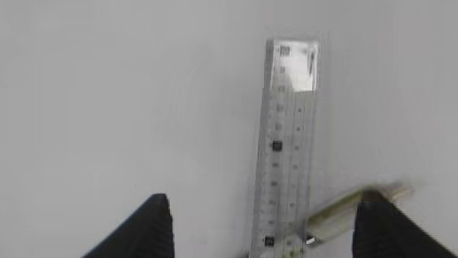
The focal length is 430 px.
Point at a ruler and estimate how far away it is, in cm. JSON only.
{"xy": [291, 70], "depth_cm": 23.4}
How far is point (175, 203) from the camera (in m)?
0.248
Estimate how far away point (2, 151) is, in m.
0.253
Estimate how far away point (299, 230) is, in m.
0.237
